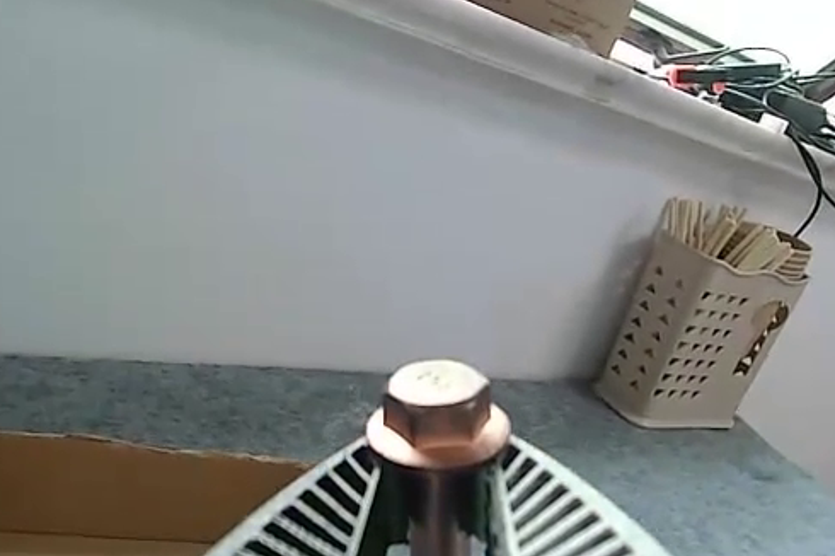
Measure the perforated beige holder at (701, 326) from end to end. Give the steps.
True size ≈ 15.8 cm
Edge pixels: (663, 425), (729, 264)
Size in pixels = √((729 - 663)² + (425 - 264)²) = 174 px
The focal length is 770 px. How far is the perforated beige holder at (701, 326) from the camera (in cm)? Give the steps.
Depth = focal length · true size / size in pixels = 770 · 15.8 / 174 = 69.9 cm
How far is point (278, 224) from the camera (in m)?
0.489
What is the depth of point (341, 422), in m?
0.504
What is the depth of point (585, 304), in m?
0.671
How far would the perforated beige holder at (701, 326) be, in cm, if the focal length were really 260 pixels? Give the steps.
Depth = focal length · true size / size in pixels = 260 · 15.8 / 174 = 23.6 cm
